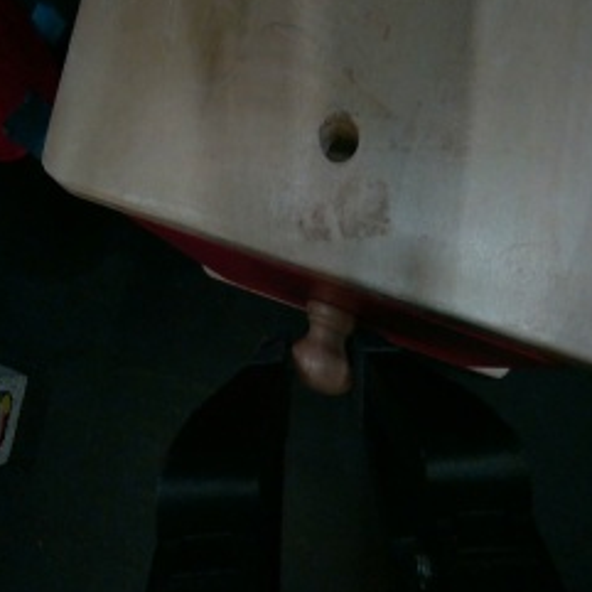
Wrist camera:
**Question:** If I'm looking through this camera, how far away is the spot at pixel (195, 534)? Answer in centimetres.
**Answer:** Approximately 7.1 cm.

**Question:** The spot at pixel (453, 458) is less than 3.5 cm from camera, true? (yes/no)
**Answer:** No.

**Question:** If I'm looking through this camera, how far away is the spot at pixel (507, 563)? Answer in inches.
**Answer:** 2.6 in from the camera.

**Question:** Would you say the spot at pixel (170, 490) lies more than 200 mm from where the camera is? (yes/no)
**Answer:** No.

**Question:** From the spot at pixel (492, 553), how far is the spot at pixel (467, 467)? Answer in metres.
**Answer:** Approximately 0.011 m.

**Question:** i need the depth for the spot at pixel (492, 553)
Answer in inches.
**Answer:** That's 2.6 in.

